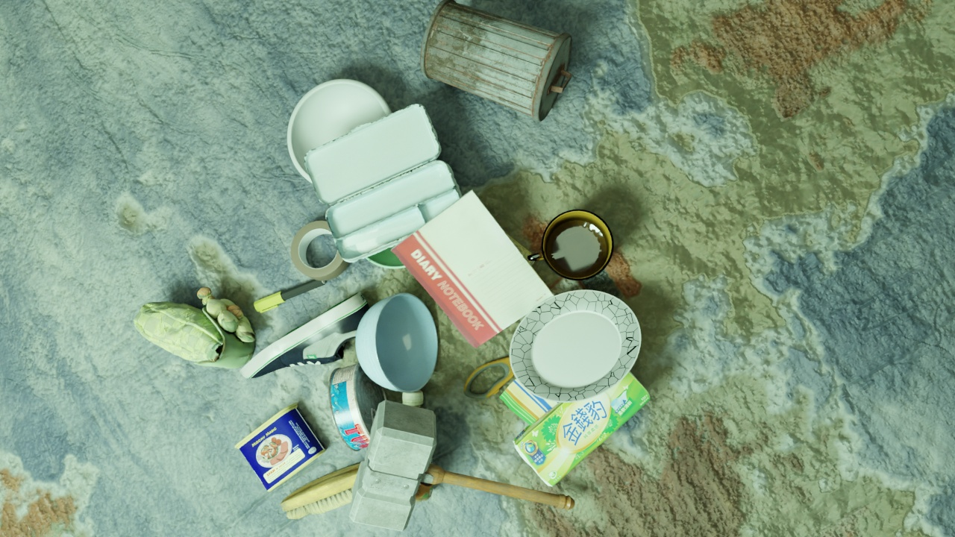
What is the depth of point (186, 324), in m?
1.052
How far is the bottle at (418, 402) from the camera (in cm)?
106.6
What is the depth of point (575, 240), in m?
0.967
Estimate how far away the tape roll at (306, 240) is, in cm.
110.8
